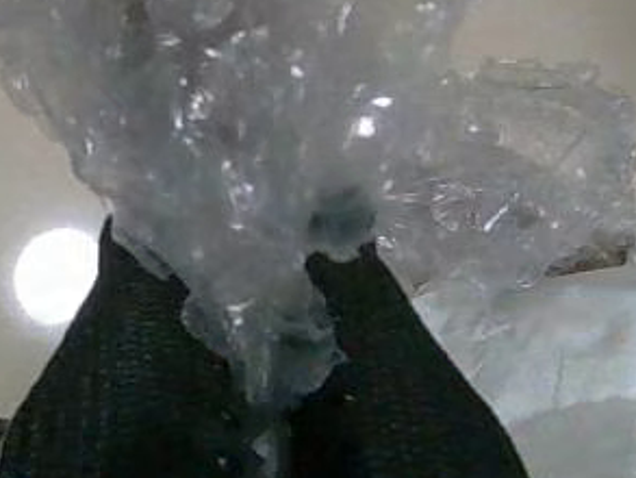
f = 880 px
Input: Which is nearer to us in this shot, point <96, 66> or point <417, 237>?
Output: Point <96, 66>.
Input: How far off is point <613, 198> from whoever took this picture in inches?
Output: 4.9in.
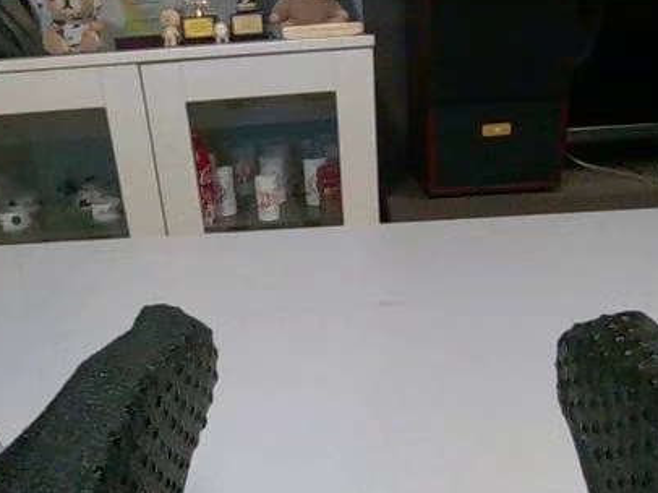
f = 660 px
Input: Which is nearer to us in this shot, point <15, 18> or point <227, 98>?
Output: Point <227, 98>.
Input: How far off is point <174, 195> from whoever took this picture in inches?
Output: 43.6in.
